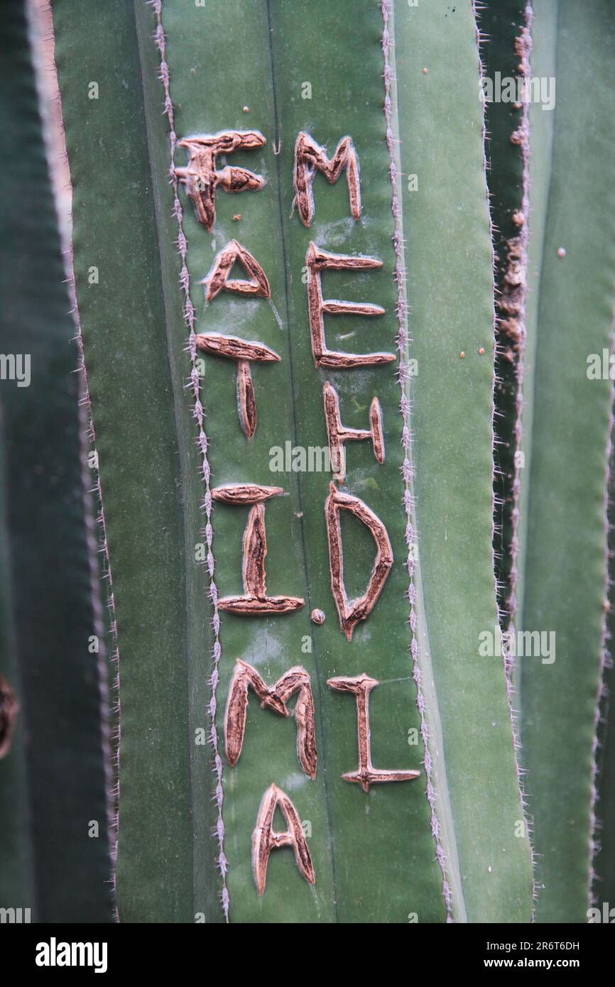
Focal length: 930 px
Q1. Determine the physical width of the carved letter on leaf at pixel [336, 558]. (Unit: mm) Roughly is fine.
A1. 19 millimeters.

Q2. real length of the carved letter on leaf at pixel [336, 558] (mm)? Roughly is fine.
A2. 44 millimeters.

